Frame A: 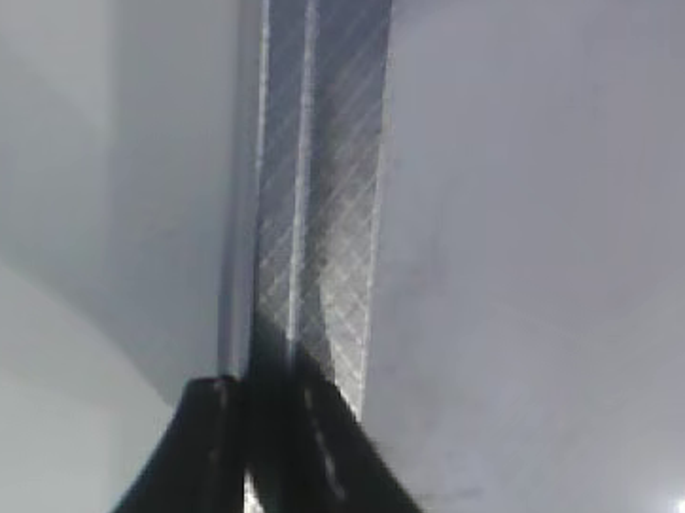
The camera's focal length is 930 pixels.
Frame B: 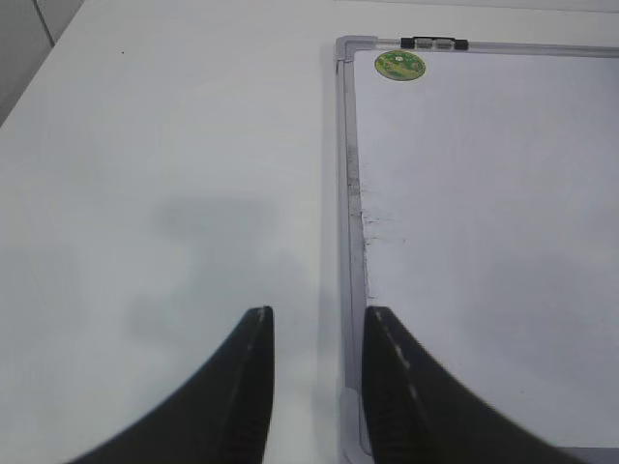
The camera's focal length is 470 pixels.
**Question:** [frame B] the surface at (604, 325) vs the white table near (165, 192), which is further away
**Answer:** white table near (165, 192)

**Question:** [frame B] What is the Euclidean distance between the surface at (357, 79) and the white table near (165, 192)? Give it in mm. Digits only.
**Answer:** 233

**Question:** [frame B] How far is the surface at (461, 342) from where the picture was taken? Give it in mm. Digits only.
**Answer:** 323

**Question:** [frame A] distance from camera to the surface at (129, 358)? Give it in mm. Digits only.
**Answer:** 119

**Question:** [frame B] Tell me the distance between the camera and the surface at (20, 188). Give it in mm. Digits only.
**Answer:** 402

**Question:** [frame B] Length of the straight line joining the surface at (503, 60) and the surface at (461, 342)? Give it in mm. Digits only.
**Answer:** 347

